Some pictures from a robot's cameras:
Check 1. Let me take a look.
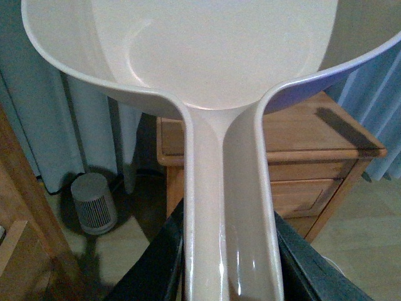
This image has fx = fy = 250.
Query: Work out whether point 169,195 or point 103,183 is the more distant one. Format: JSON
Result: {"value": "point 103,183"}
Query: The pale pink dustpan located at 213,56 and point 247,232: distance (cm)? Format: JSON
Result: {"value_cm": 12.8}
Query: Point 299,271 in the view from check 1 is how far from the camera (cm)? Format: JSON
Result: {"value_cm": 6.6}
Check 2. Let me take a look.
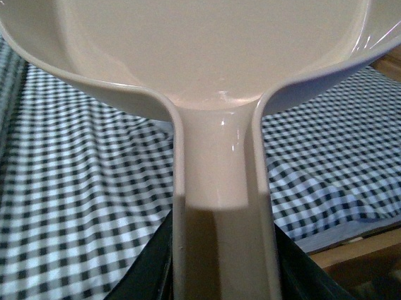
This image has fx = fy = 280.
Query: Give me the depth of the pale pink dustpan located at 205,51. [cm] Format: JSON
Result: {"value_cm": 16.8}
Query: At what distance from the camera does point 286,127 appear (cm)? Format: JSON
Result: {"value_cm": 59.1}
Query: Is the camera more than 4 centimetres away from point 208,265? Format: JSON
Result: {"value": true}
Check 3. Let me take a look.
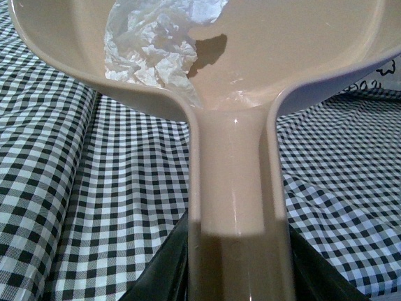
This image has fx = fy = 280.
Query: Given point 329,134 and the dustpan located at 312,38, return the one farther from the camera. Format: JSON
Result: {"value": "point 329,134"}
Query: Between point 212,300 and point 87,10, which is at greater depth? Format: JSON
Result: {"value": "point 87,10"}
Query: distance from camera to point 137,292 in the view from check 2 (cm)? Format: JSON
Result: {"value_cm": 6.2}
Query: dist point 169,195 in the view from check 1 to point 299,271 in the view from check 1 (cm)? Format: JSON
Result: {"value_cm": 51.5}
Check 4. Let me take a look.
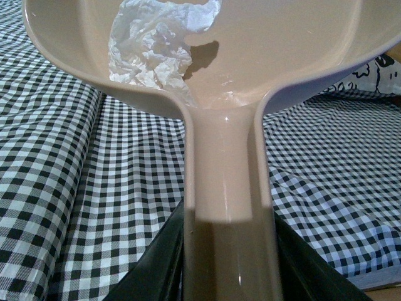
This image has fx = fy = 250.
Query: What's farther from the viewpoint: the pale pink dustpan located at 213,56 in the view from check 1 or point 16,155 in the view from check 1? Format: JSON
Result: {"value": "point 16,155 in the view from check 1"}
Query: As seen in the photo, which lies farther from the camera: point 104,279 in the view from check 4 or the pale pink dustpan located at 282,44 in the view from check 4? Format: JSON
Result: {"value": "point 104,279 in the view from check 4"}
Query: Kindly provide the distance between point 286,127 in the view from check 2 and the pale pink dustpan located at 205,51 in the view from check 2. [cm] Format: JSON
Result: {"value_cm": 45.7}
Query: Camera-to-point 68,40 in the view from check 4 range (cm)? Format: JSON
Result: {"value_cm": 15.5}
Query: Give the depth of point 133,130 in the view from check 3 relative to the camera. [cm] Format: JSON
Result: {"value_cm": 56.8}
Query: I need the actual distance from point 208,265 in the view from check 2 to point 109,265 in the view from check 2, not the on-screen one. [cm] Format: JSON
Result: {"value_cm": 27.0}
